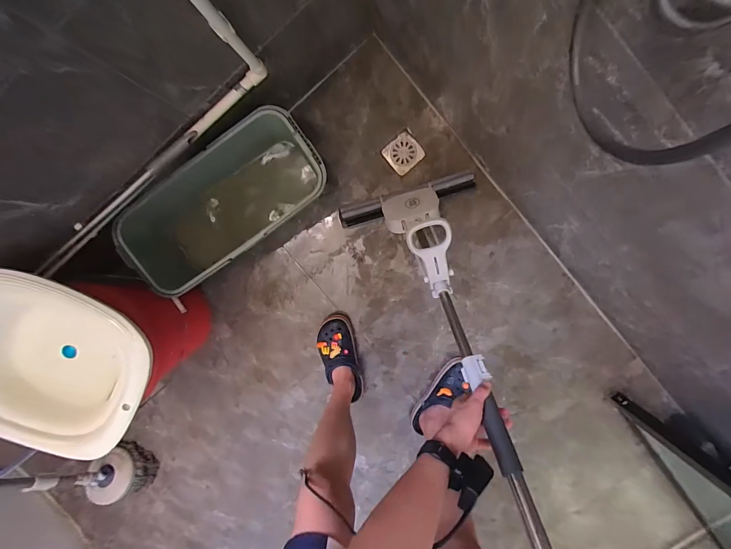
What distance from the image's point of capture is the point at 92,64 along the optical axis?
0.464 metres

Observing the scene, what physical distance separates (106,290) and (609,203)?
3.556ft

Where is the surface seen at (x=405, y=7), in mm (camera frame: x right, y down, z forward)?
(86, -578, 739)

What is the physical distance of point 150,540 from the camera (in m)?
1.296

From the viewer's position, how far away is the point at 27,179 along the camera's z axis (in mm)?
520

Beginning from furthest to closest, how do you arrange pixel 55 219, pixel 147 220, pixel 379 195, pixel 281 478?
1. pixel 281 478
2. pixel 379 195
3. pixel 147 220
4. pixel 55 219

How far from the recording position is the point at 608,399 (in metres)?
1.075

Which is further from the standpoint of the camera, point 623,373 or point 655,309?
point 623,373

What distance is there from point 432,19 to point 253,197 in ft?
2.108

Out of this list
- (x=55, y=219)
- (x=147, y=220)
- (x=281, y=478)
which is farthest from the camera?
(x=281, y=478)

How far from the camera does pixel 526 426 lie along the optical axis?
1.112 meters

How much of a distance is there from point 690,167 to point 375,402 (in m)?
0.943

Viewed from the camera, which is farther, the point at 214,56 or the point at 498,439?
the point at 214,56

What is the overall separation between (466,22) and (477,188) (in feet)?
1.495

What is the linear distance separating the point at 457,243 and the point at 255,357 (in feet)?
2.363

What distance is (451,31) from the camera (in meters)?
0.660

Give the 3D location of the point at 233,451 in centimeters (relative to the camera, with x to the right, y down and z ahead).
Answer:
(-45.2, 60.3, 116.5)

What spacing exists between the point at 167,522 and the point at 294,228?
120.5 cm

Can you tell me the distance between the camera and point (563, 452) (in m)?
1.131

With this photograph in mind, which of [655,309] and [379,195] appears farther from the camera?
[379,195]

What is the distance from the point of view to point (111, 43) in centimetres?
46.4

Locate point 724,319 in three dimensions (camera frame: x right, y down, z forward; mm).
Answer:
(617, 77, 586)

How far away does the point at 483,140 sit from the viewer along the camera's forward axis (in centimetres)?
85.6
